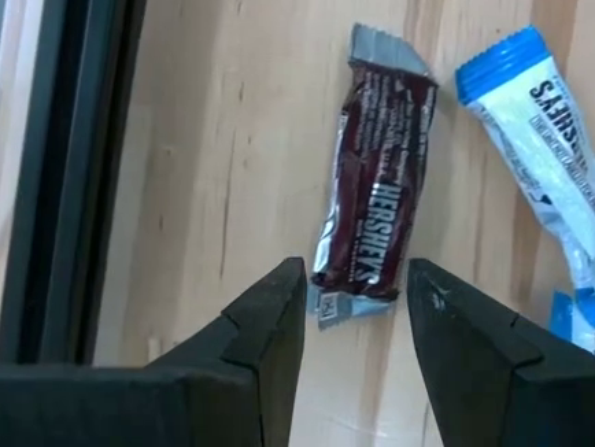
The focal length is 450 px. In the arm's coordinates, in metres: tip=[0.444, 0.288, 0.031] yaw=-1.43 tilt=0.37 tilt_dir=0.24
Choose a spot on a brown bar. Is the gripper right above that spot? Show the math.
Brown bar: at (374, 233)
Spot straight below the gripper: (358, 269)
Gap right in the image ≈ 0.005 m
Gap up in the image ≈ 0.010 m
Image right, in the arm's axes = (cos(yaw), sin(yaw)) = (cos(-1.43), sin(-1.43)) = (0.140, -0.990)
Image up, in the arm's axes = (-sin(yaw), cos(yaw)) = (0.990, 0.140)
Move = gap right · image right + gap up · image up = 0.005 · (0.140, -0.990) + 0.010 · (0.990, 0.140) = (0.011, -0.004) m
New position = tip + move = (0.444, 0.288) + (0.011, -0.004) = (0.455, 0.284) m
Distance to move = √(0.011² + (-0.004)²) = 0.012 m
Lined up (within 0.02 m)? 0.012 < 0.02, so yes
